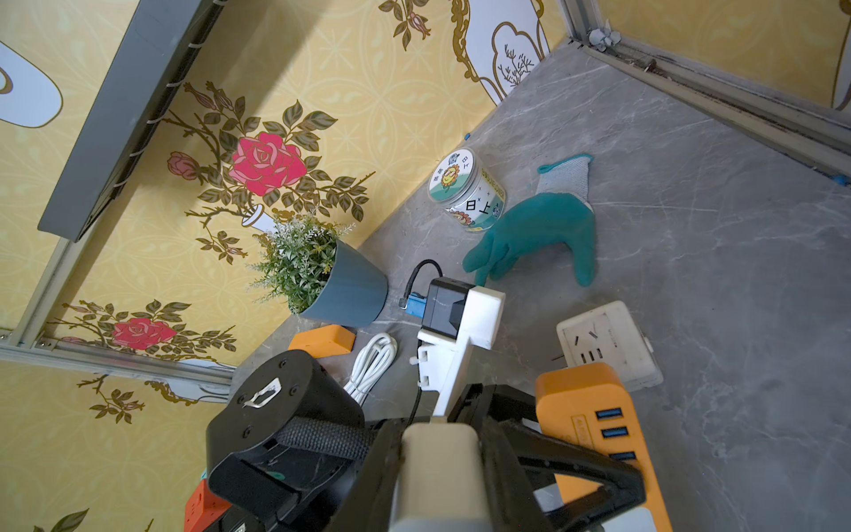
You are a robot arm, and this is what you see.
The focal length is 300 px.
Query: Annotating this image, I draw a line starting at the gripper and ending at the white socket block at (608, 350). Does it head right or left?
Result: right
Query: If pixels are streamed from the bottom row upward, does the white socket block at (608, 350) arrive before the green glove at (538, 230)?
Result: yes
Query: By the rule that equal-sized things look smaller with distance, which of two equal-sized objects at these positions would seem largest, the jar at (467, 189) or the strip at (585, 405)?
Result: the strip
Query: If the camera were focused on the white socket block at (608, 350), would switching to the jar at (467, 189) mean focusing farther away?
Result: yes
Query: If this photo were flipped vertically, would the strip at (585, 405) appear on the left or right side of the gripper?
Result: right
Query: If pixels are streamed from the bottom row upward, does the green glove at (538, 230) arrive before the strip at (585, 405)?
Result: no
